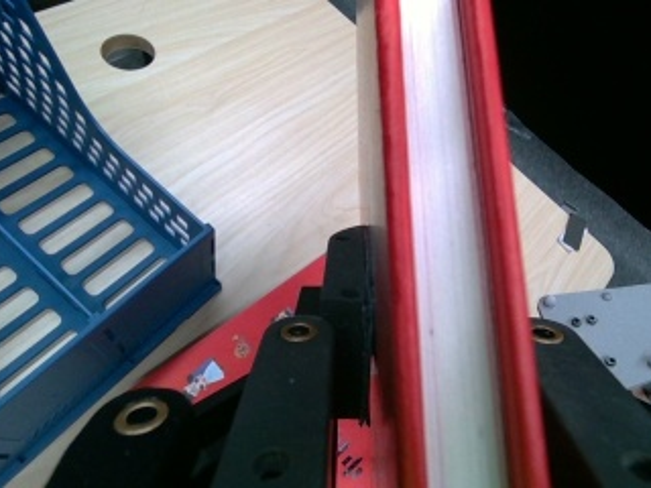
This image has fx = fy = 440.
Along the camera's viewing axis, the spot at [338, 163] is 0.45 m out.
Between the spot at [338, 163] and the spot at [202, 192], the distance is 0.13 m.
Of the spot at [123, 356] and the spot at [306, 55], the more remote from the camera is the spot at [306, 55].
